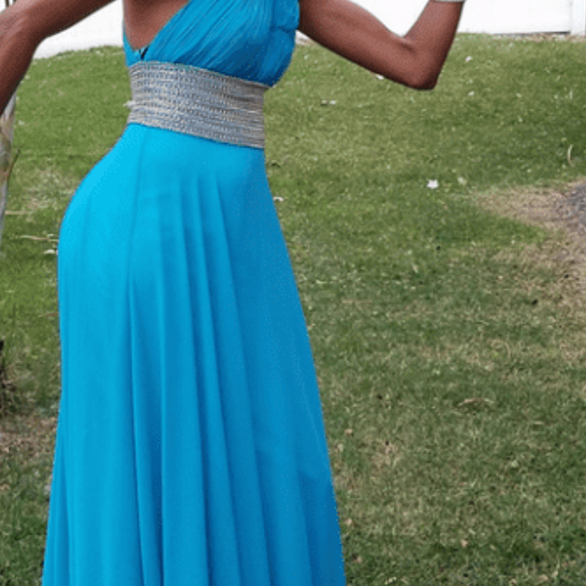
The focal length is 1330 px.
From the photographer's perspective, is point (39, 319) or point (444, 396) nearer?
point (444, 396)

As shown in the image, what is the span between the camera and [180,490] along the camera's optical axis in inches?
87.2

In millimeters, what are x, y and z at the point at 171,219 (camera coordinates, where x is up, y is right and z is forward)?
(123, -203, 2212)

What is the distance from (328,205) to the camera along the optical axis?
27.5 feet

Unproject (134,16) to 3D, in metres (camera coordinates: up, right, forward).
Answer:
(0.46, -0.27, 2.23)

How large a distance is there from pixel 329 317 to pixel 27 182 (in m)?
3.45

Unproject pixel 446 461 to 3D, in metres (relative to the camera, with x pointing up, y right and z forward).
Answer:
(-0.57, 0.52, 4.52)

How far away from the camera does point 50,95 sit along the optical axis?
12.0 m

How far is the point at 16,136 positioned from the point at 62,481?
26.7ft

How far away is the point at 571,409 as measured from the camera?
496cm

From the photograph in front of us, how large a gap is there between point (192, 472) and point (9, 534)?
6.46 feet

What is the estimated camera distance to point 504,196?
8.60 metres

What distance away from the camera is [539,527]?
400cm

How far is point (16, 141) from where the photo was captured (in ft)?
32.6

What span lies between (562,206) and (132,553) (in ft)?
21.2

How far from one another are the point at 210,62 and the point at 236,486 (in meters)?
0.72

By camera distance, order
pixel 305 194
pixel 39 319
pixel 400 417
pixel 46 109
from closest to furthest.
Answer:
pixel 400 417
pixel 39 319
pixel 305 194
pixel 46 109

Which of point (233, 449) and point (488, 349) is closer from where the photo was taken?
point (233, 449)

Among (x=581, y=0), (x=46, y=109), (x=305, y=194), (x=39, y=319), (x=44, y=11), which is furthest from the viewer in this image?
(x=581, y=0)

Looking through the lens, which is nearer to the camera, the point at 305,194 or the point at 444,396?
the point at 444,396

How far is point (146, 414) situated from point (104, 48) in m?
13.8

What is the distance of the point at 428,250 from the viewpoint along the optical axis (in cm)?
731

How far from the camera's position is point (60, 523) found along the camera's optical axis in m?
2.42
